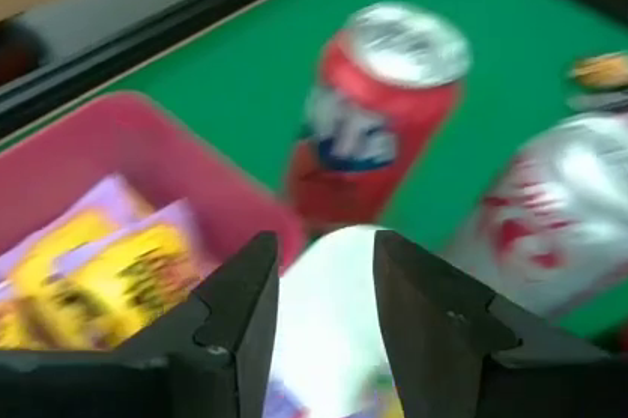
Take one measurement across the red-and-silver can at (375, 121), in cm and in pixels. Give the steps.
True size ≈ 6.0 cm
Opposite edges: (308, 97), (429, 141)
Size in the image = √((429 - 308)² + (141 - 97)²) = 129 px
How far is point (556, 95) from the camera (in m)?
0.417
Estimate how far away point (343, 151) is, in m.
0.227
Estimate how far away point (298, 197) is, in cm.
27.7
